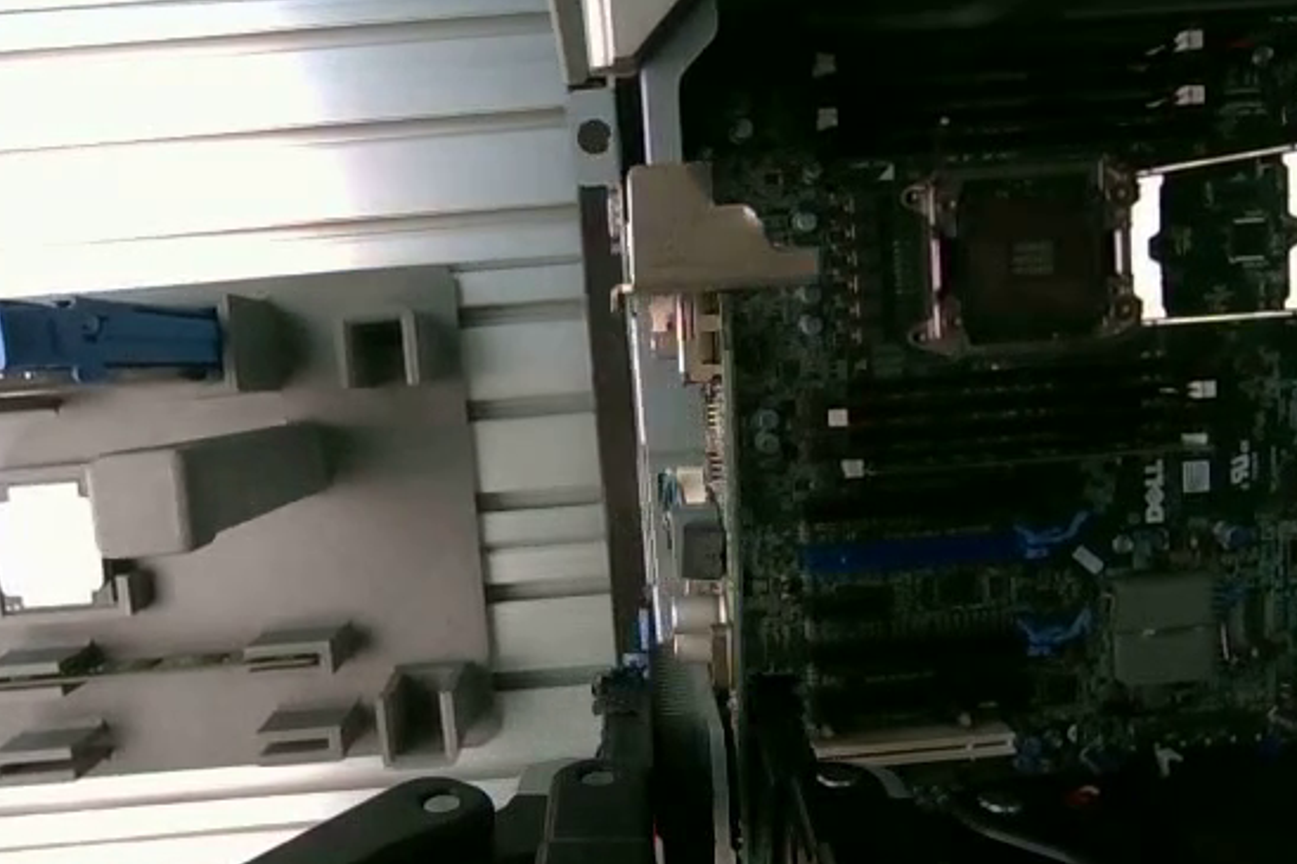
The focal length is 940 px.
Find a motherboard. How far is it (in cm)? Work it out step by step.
Location: (1052, 495)
Opposite edges: (1035, 112), (1078, 766)
Size in the image = sqrt((1078 - 1035)^2 + (766 - 112)^2) = 655 px
Actual size: about 27.4 cm
Depth = focal length * actual size / size in the image = 940 * 27.4 / 655 = 39.3 cm
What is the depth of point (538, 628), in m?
0.405
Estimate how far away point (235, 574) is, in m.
0.395
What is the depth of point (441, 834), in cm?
9.4
